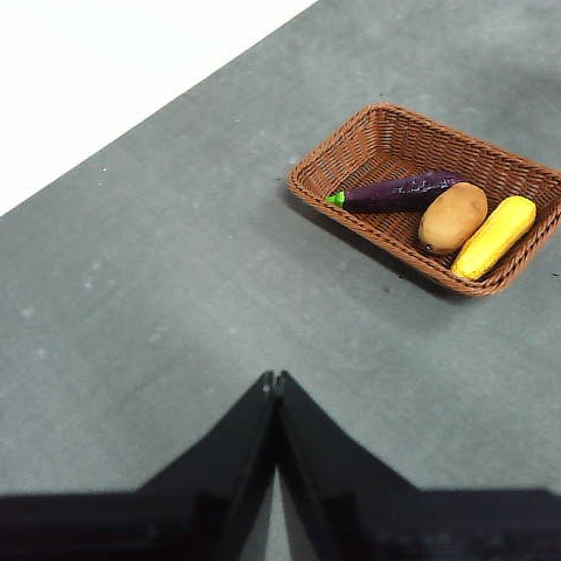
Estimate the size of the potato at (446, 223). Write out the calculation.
Physical size ≈ 9.2 cm
Opposite edges: (424, 248), (480, 188)
Size in the image = sqrt((480 - 424)^2 + (248 - 188)^2) = 82 px
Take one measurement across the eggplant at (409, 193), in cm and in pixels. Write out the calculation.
Physical size ≈ 12.9 cm
Opposite edges: (341, 207), (450, 186)
Size in the image = sqrt((450 - 341)^2 + (207 - 186)^2) = 111 px
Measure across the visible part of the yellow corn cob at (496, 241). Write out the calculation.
Physical size ≈ 3.6 cm
Opposite edges: (481, 226), (506, 251)
Size in the image = sqrt((506 - 481)^2 + (251 - 226)^2) = 35 px
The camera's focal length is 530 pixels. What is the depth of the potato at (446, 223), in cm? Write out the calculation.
Depth = focal length * physical size / size in the image = 530 * 9.2 / 82 = 59.5 cm
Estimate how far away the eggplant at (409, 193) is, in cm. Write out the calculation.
Depth = focal length * physical size / size in the image = 530 * 12.9 / 111 = 61.6 cm
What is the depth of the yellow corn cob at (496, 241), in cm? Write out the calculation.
Depth = focal length * physical size / size in the image = 530 * 3.6 / 35 = 54.5 cm
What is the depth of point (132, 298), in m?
0.67
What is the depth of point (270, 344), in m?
0.60
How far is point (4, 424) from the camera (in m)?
0.60
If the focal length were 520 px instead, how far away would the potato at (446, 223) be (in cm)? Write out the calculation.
Depth = focal length * physical size / size in the image = 520 * 9.2 / 82 = 58.3 cm
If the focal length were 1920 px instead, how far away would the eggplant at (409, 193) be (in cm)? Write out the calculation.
Depth = focal length * physical size / size in the image = 1920 * 12.9 / 111 = 223.1 cm
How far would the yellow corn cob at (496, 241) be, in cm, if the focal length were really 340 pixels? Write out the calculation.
Depth = focal length * physical size / size in the image = 340 * 3.6 / 35 = 35.0 cm
